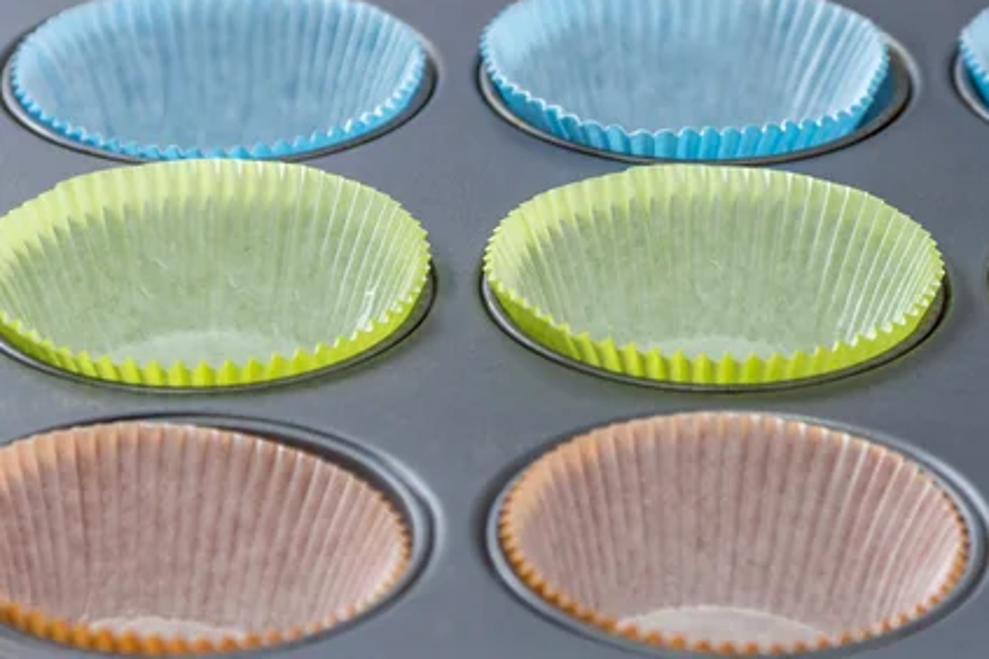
(1) distance the empty paper cupcake case at (x=688, y=66) and point (x=71, y=171)
Use a full sentence.
Solution: The direct distance between the empty paper cupcake case at (x=688, y=66) and point (x=71, y=171) works out to 118 millimetres.
(2) closer one? the empty paper cupcake case at (x=688, y=66) / the peach cupcake liner at (x=754, y=529)
Use a full sentence.
Solution: Of the empty paper cupcake case at (x=688, y=66) and the peach cupcake liner at (x=754, y=529), the shallower in depth is the peach cupcake liner.
(3) What's the camera's distance to the green cupcake liner at (x=714, y=274)? Use a full sentence.
Solution: The camera is separated from the green cupcake liner at (x=714, y=274) by 634 millimetres.
